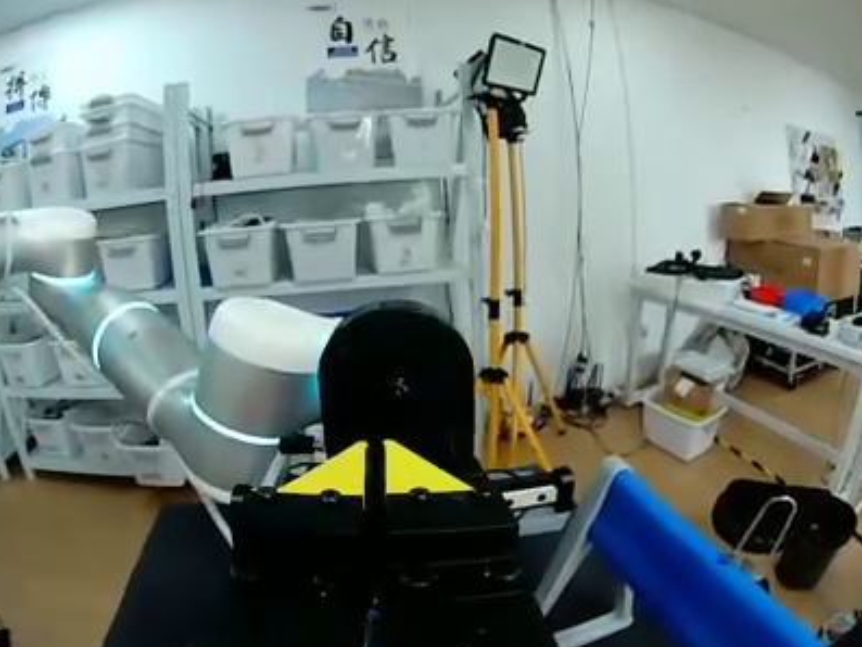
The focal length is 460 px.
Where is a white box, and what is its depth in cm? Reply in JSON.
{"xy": [322, 246], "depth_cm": 169.0}
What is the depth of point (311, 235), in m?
1.67
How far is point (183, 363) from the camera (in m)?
0.40
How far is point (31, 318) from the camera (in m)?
2.05
